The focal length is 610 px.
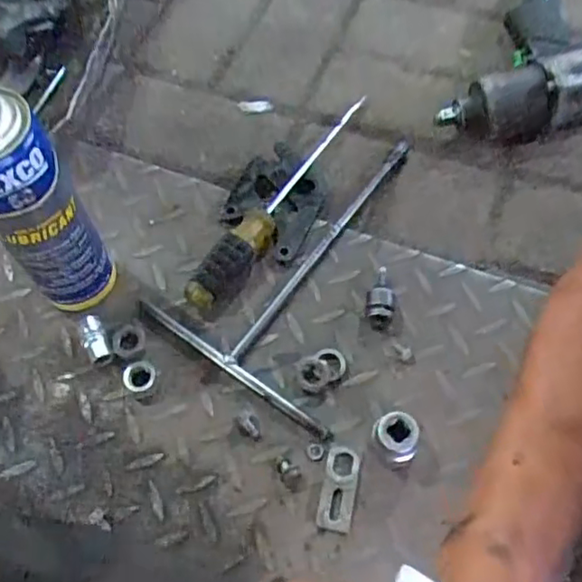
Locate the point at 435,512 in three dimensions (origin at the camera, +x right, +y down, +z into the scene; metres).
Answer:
(0.107, 0.165, 0.451)

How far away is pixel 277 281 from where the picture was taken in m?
0.539

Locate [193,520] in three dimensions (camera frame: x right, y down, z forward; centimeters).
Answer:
(-7.2, 17.0, 45.1)

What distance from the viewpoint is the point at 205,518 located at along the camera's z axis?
45.2 cm

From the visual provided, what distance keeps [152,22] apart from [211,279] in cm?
40.6

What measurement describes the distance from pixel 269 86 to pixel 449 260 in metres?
0.368

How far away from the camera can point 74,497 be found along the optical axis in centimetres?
46.0

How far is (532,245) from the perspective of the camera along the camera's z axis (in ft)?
1.839

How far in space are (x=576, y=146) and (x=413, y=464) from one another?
35.2cm

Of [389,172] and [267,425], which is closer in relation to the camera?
[267,425]

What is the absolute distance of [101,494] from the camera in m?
0.459

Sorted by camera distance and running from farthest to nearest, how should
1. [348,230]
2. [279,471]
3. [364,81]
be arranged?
[364,81]
[348,230]
[279,471]

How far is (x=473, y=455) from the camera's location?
1.537 ft

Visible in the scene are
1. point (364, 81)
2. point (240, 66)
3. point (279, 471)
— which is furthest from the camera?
point (240, 66)

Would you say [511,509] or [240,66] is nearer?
[511,509]

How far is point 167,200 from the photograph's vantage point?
0.584 m

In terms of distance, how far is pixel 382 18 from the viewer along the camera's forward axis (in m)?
0.692

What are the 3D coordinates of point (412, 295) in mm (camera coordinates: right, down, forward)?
(105, 4, 522)

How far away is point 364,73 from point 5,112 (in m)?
0.398

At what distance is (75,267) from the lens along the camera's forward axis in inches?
18.75

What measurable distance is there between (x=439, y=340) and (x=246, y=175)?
243 mm

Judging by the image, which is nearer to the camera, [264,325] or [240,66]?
[264,325]

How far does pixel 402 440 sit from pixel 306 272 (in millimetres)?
176
